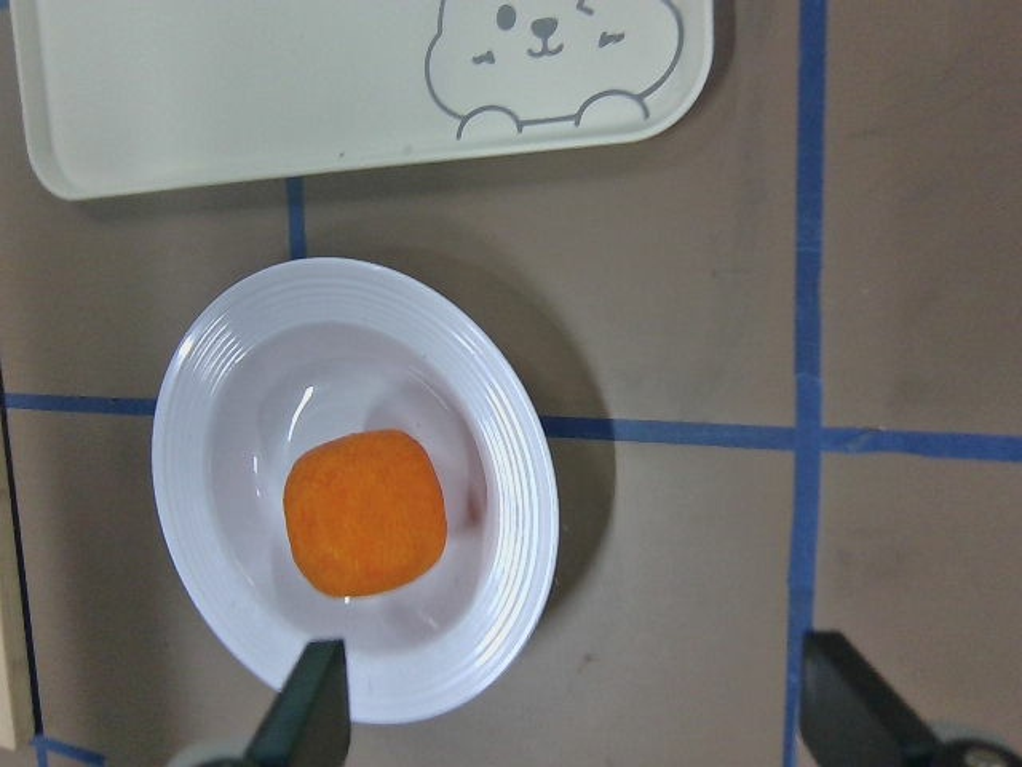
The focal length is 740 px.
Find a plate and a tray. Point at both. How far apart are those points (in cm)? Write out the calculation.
Plate: at (321, 350), depth ~ 35.7 cm
Tray: at (154, 95), depth ~ 39.3 cm
Difference in the image plane ~ 16.9 cm
Depth difference = 39.3 - 35.7 = 3.6 cm
Total distance = sqrt(difference in the image plane**2 + depth difference**2) = sqrt(16.9**2 + 3.6**2) = 17.3 cm
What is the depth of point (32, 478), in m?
0.474
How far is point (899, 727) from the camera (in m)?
0.111
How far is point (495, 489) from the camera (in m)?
0.326
